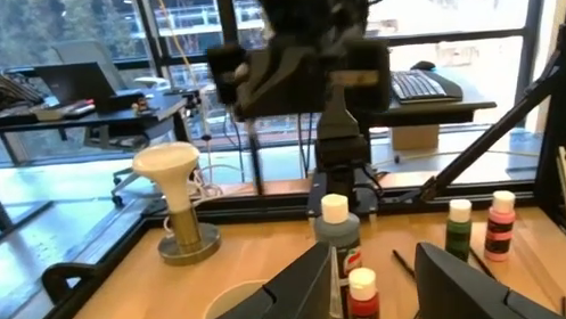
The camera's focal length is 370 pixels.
Up/down (gripper camera) from the tool axis to the white cap at pixel (361, 277):
down
gap fingertips the red-labelled bottle at pixel (363, 303):
27.7 cm
camera range to the white cap at pixel (361, 277):
37.0 cm
